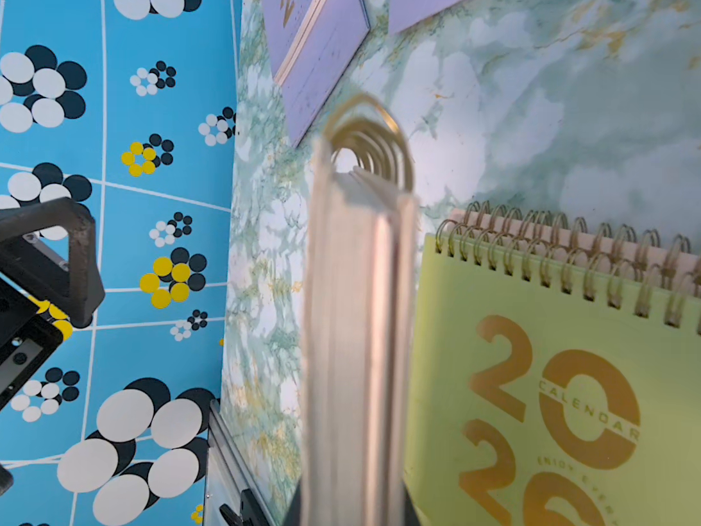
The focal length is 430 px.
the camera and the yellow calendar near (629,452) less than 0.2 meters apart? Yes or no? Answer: yes
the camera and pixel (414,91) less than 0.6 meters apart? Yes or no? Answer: yes
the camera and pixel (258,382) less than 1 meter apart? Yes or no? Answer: yes
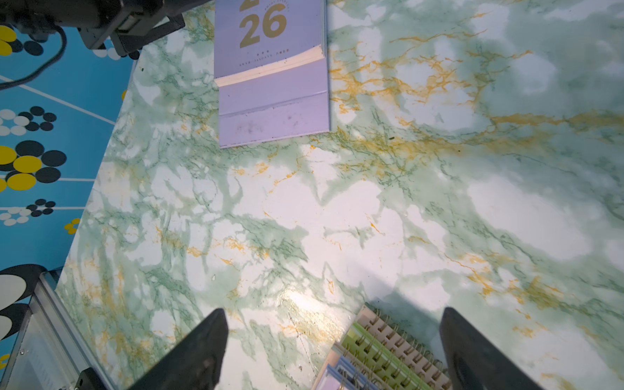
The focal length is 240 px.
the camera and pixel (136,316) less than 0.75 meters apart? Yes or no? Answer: yes
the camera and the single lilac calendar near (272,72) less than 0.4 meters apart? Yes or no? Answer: yes
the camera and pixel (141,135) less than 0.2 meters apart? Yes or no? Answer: no
